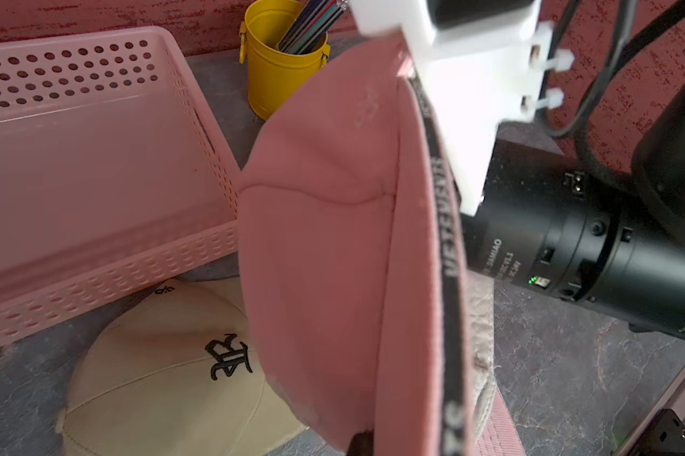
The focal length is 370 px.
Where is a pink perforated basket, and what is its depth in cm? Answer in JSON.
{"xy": [55, 169], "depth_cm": 39.7}
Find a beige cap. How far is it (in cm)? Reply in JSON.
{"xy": [159, 429], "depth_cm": 27.0}
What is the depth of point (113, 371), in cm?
26.9
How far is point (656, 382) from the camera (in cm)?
53.4
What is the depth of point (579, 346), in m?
0.519
